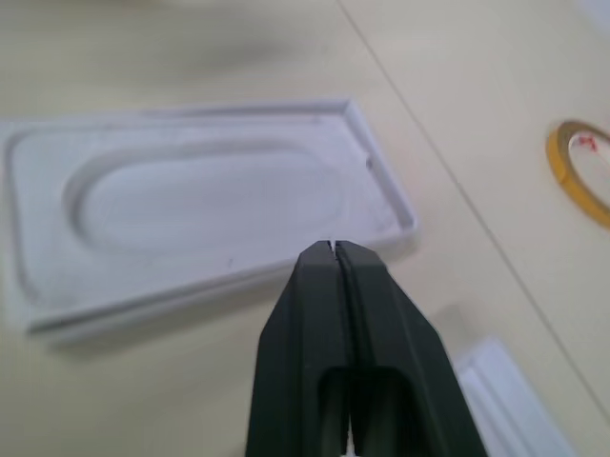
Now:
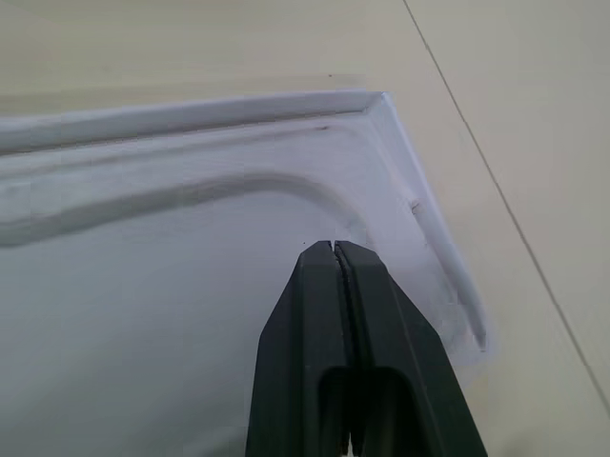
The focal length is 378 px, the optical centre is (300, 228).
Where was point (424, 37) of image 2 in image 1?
[394, 86]
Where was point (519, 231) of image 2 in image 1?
[465, 200]
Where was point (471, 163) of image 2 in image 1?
[428, 158]
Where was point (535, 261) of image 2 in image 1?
[477, 218]
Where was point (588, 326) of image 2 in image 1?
[521, 261]
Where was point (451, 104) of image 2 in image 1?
[413, 124]
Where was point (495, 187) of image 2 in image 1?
[446, 172]
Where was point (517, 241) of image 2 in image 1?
[462, 204]
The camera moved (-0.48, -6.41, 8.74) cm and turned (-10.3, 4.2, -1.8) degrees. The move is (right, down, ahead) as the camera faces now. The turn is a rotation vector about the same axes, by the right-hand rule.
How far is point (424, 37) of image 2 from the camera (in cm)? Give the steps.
Match in image 1: (394, 86)
Lens distortion: small
Without the rotation = (394, 86) rotated by (10.3, -4.2, 1.8) degrees = (378, 8)
Parallax in x = 378 − 424 = -46 px
Pixels from centre = 378 − 300 = 78 px
Depth = (focal length × move right − pixels from centre × move ahead) ÷ parallax = (378 × (-0.48) − 78 × 8.74) ÷ (-46) = (-181.44 − 681.72) ÷ (-46) = -863.16 ÷ (-46) = 18.8 cm
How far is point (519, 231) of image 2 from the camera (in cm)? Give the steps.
Match in image 1: (465, 200)
Lens distortion: small
Without the rotation = (465, 200) rotated by (10.3, -4.2, 1.8) degrees = (439, 137)
Parallax in y = 137 − 231 = -94 px
Pixels from centre = 137 − 228 = -91 px
Depth = (focal length × move down − pixels from centre × move ahead) ÷ parallax = (378 × (-6.41) − (-91) × 8.74) ÷ (-94) = (-2422.98 − (-795.34)) ÷ (-94) = -1627.64 ÷ (-94) = 17.3 cm
